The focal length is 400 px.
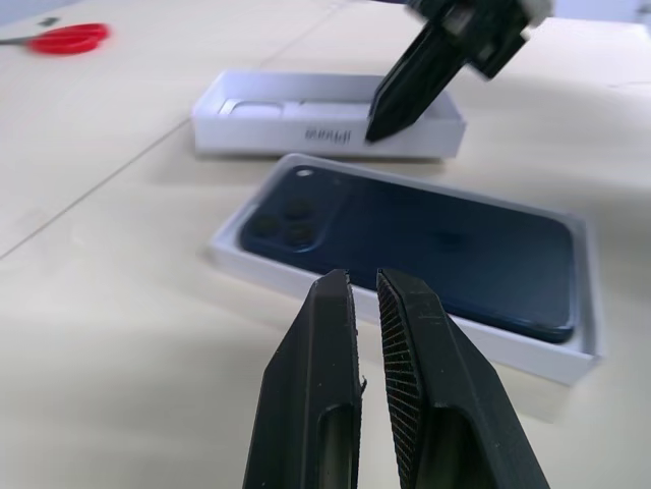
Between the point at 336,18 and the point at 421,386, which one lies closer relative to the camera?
the point at 421,386

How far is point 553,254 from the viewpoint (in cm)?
19.4

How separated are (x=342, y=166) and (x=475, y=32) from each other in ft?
0.332

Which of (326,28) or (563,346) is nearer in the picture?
(563,346)

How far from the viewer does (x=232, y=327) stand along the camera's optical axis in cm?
17.9

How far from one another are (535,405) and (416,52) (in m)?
0.192

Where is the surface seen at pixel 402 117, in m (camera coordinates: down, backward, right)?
(-0.080, -0.250, 0.048)

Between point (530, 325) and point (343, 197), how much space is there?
11.3 centimetres

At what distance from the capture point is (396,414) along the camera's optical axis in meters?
0.072

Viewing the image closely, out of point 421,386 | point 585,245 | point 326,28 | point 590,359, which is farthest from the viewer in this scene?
point 326,28

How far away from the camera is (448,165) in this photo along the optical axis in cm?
26.5

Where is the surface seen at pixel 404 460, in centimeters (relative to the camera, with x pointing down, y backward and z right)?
(3.6, -6.7, 1.3)

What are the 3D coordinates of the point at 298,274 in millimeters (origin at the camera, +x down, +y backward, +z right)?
(13, -185, -13)

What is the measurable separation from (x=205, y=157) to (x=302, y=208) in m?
0.110

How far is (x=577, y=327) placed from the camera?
16.6 centimetres

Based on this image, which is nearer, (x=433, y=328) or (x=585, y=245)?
(x=433, y=328)

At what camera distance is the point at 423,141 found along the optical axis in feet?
0.863

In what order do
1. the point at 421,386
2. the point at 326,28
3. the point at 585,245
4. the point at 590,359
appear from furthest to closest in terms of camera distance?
the point at 326,28
the point at 585,245
the point at 590,359
the point at 421,386

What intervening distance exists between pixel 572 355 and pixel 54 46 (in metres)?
0.573

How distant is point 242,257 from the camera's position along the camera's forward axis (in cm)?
19.4

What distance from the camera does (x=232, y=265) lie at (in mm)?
201

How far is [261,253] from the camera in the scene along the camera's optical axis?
19.9 centimetres

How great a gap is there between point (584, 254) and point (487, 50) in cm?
11.8
